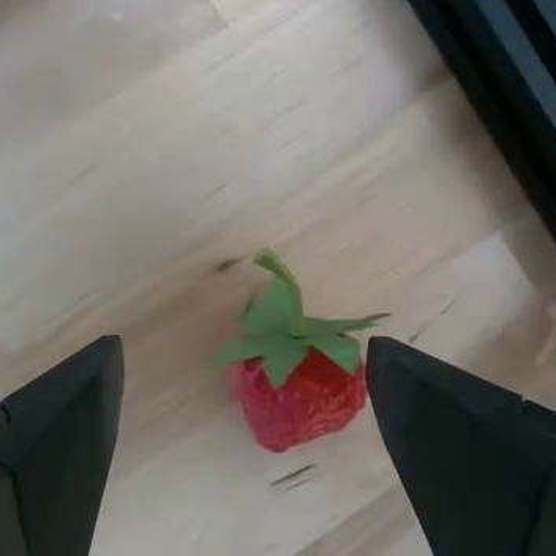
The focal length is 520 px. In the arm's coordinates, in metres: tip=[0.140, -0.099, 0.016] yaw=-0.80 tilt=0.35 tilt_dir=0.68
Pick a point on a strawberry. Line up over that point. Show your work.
Strawberry: at (300, 392)
Spot straight below the gripper: (247, 341)
Offset right in the picture ~ 0.011 m
Offset up in the picture ~ -0.011 m
Picture right, in the arm's axes = (cos(yaw), sin(yaw)) = (cos(-0.80), sin(-0.80)) = (0.697, -0.717)
Picture up, in the arm's axes = (-sin(yaw), cos(yaw)) = (0.717, 0.697)
Move = offset right * picture right + offset up * picture up = 0.011 * (0.697, -0.717) + (-0.011) * (0.717, 0.697) = (0.000, -0.016) m
Target = tip + move = (0.140, -0.099) + (0.000, -0.016) = (0.140, -0.115) m
Distance to move = sqrt(0.000**2 + (-0.016)**2) = 0.016 m
Lined up to begin with (within 0.02 m)? 0.016 < 0.02, so yes
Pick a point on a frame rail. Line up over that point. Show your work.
Frame rail: at (553, 127)
Spot straight below the gripper: (247, 341)
Offset right in the picture ~ 0.074 m
Offset up in the picture ~ 0.053 m
Picture right, in the arm's axes = (cos(yaw), sin(yaw)) = (cos(-0.80), sin(-0.80)) = (0.697, -0.717)
Picture up, in the arm's axes = (-sin(yaw), cos(yaw)) = (0.717, 0.697)
Move = offset right * picture right + offset up * picture up = 0.074 * (0.697, -0.717) + 0.053 * (0.717, 0.697) = (0.090, -0.016) m
Target = tip + move = (0.140, -0.099) + (0.090, -0.016) = (0.230, -0.115) m
Distance to move = sqrt(0.090**2 + (-0.016)**2) = 0.091 m
Lined up to begin with (within 0.02 m)? 0.091 >= 0.02, so no
